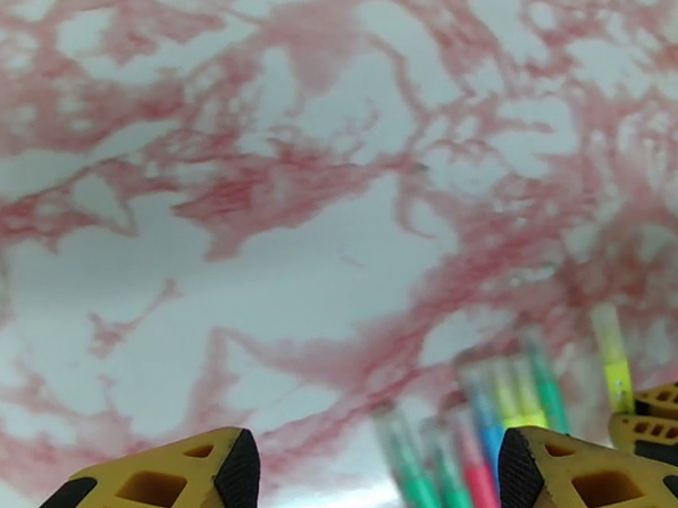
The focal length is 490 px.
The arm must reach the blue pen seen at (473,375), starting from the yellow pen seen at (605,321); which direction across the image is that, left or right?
left
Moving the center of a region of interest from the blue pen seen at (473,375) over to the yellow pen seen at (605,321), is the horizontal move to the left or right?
right
